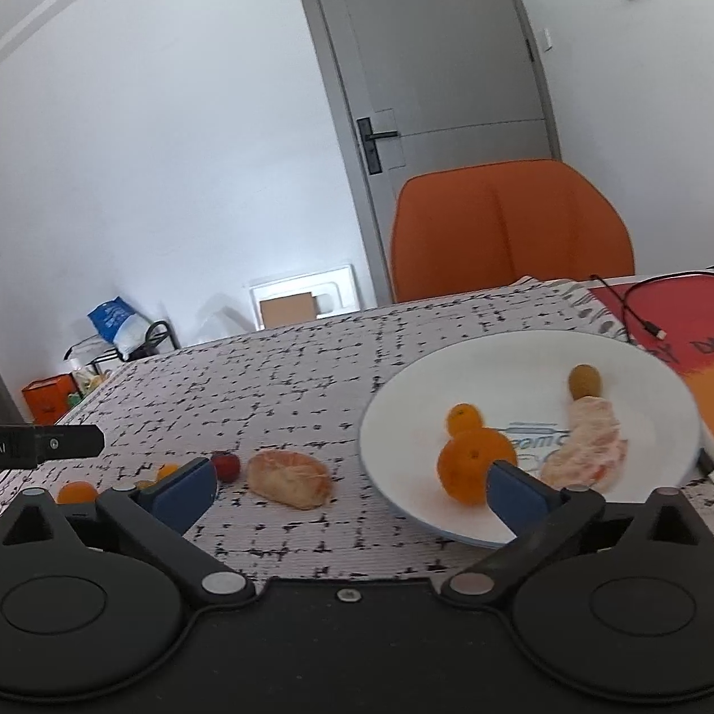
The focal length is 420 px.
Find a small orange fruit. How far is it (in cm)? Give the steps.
Pixel: (464, 461)
Opposite edges: (449, 494), (498, 431)
Size in pixels = √((498 − 449)² + (494 − 431)²) = 80 px
True size ≈ 4.2 cm
Depth = focal length × true size ÷ size in pixels = 420 × 4.2 ÷ 80 = 22.1 cm
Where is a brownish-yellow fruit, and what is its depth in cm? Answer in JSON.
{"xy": [583, 379], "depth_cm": 26.0}
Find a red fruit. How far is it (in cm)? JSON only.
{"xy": [225, 463], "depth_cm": 29.1}
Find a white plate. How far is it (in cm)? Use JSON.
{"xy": [514, 376], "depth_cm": 30.1}
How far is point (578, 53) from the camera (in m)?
0.971
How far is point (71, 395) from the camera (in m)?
2.027
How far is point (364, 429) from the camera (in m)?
0.252
